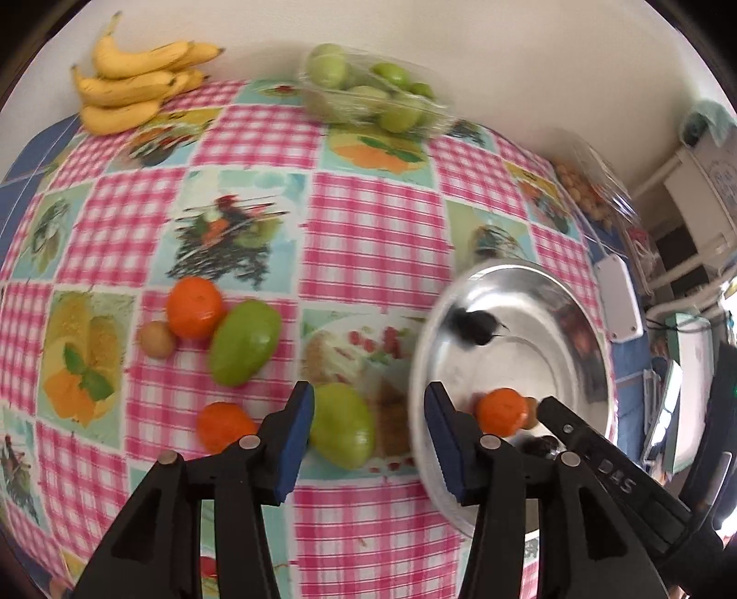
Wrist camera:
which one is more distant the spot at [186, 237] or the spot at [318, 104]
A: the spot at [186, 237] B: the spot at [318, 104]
B
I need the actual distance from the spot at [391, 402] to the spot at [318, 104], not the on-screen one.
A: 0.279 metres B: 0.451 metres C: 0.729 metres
A
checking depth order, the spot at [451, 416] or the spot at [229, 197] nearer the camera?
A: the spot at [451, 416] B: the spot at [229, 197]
A
